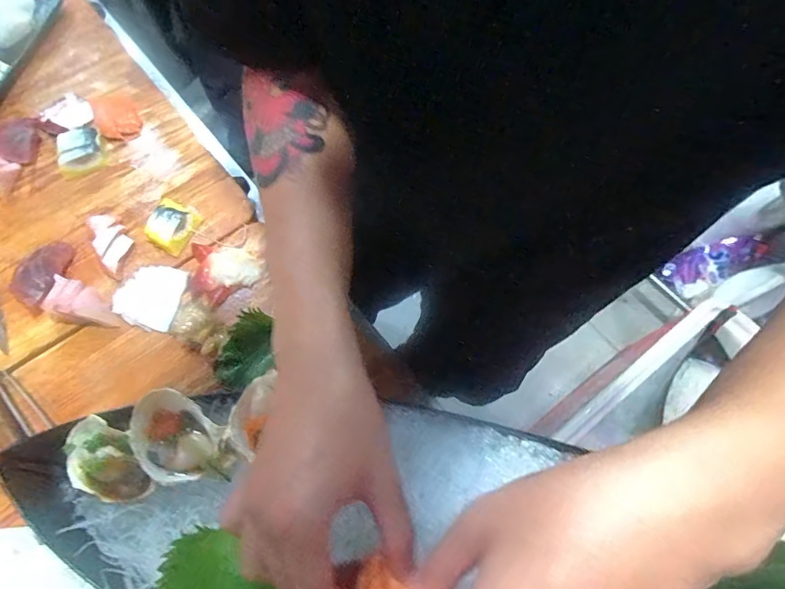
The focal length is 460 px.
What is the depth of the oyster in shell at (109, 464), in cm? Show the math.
Edge pixels: (84, 418), (128, 502)
Actual size: about 6.7 cm
Size in the image = sqrt((128 - 84)^2 + (502 - 418)^2) = 95 px
Depth = focal length * actual size / size in the image = 460 * 6.7 / 95 = 32.4 cm
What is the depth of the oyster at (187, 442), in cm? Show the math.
Edge pixels: (128, 434), (224, 434)
Actual size: about 6.9 cm
Size in the image = 224 - 128 = 96 px
Depth = focal length * actual size / size in the image = 460 * 6.9 / 96 = 33.1 cm
